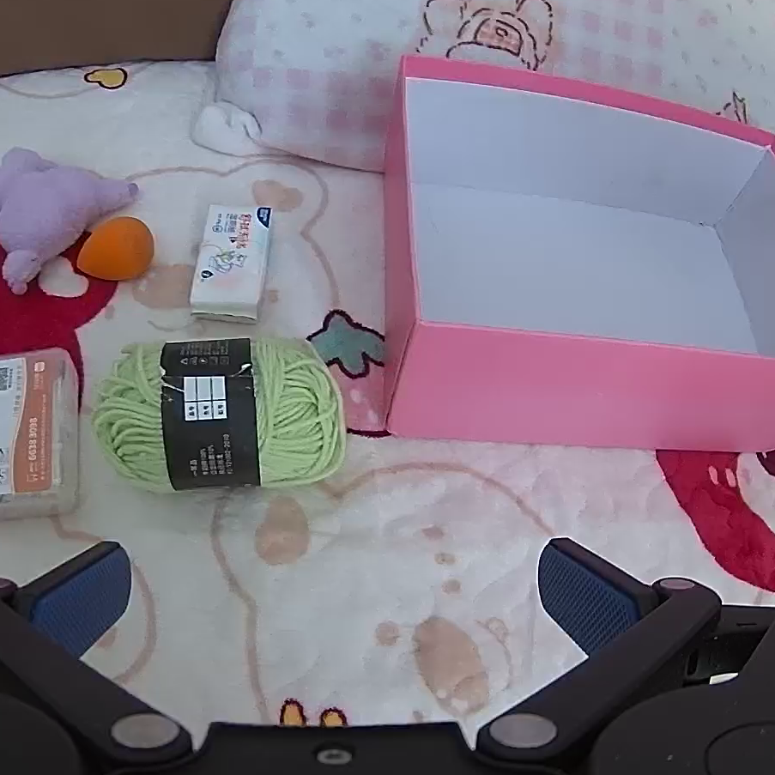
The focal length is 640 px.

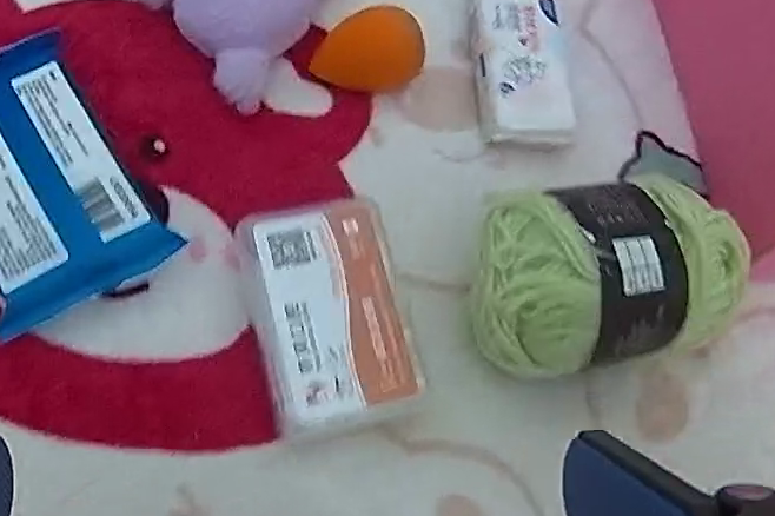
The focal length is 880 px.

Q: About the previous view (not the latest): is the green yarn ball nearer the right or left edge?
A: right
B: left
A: B: left
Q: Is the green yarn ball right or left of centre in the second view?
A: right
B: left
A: A: right
